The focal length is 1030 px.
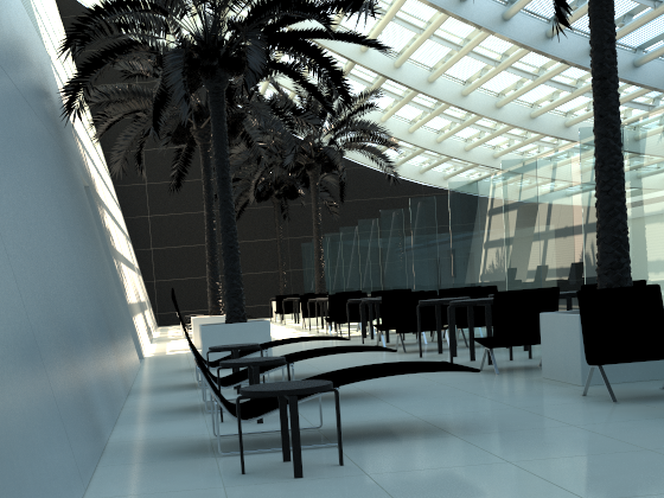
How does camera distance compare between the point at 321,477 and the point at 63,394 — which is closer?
the point at 321,477

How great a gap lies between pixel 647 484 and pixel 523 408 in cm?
315

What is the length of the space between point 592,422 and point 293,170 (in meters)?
22.2

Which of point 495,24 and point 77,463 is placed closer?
point 77,463

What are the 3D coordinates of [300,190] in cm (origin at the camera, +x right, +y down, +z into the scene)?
(-109, -192, 3565)

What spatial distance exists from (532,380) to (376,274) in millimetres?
16301

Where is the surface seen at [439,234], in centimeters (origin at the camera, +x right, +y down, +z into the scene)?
(208, -25, 2090)

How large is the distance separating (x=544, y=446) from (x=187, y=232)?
34063 millimetres

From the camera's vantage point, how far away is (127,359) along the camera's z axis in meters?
13.7

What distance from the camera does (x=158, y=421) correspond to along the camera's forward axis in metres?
9.00

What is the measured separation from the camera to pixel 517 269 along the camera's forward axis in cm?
1539

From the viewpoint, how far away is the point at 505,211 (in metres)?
15.4

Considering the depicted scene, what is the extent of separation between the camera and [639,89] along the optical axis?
80.3 feet

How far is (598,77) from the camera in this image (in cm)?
1025

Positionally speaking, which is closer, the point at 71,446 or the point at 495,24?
the point at 71,446

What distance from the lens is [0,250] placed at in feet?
18.3

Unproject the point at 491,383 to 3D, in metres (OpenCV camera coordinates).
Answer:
(1.57, 1.33, 10.31)

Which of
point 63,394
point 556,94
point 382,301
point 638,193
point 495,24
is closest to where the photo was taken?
point 63,394

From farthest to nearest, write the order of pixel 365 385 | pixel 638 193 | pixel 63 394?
pixel 638 193 > pixel 365 385 > pixel 63 394

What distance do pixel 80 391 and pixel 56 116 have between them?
902 centimetres

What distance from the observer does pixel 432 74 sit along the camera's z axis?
2786cm

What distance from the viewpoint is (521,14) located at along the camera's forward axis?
22.3 metres

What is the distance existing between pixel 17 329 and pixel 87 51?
1412 inches
